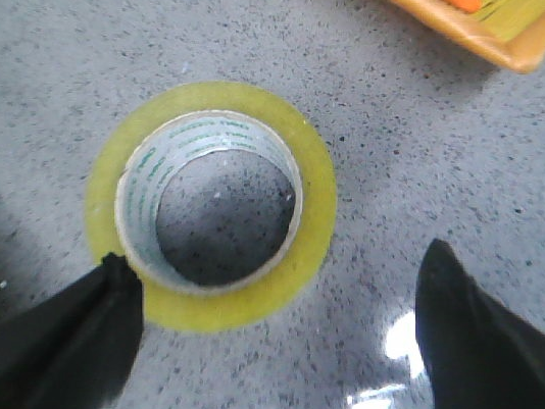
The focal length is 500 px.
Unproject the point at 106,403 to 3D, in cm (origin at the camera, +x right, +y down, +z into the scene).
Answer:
(-3.1, 3.7, 9.6)

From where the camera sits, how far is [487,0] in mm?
265

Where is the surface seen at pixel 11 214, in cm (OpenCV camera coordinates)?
(-14.0, 0.5, 27.6)

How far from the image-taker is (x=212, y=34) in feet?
0.954

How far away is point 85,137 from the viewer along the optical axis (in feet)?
0.929

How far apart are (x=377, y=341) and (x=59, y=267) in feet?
0.545

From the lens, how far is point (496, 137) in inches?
10.28

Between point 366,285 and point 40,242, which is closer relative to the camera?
point 366,285

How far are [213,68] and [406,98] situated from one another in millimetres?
110

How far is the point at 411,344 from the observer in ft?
0.796

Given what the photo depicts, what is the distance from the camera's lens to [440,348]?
10.0 centimetres

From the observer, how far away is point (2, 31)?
11.96 inches

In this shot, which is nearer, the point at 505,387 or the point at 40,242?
the point at 505,387

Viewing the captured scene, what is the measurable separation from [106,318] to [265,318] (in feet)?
0.548

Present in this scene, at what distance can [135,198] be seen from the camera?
237 mm

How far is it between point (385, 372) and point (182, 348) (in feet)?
0.326

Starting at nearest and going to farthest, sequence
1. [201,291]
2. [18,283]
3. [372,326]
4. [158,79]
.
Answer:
[201,291], [372,326], [18,283], [158,79]

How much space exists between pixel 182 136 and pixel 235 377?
12.0 centimetres

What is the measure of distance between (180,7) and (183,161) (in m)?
0.099

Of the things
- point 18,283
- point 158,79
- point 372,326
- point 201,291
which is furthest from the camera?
point 158,79

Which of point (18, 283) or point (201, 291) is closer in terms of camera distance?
point (201, 291)

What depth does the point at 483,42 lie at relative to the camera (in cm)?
20.1

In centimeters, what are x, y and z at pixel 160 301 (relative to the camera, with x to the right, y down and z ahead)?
(-4.6, 4.0, 21.1)
